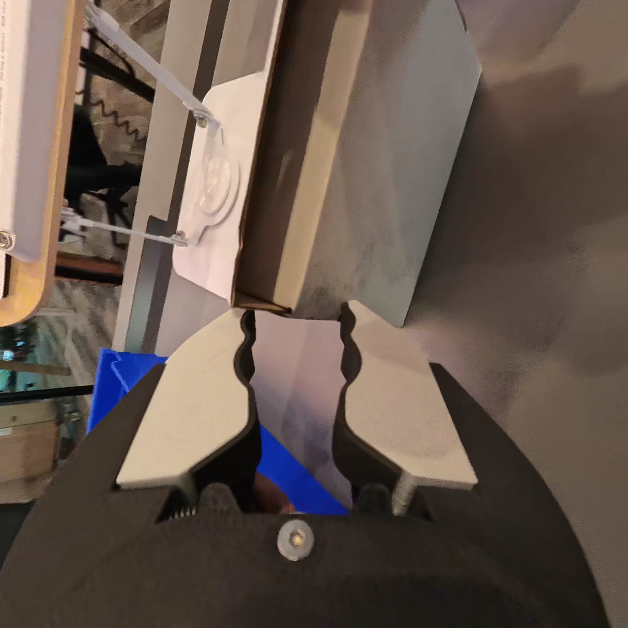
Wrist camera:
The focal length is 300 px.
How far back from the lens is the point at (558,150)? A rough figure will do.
Maybe 16 cm.
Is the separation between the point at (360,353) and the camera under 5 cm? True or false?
False.
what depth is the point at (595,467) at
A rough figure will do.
I'd say 14 cm.
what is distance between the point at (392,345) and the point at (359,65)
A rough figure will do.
~10 cm
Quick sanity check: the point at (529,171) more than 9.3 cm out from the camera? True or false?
True.
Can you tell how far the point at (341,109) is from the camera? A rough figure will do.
Depth: 11 cm.
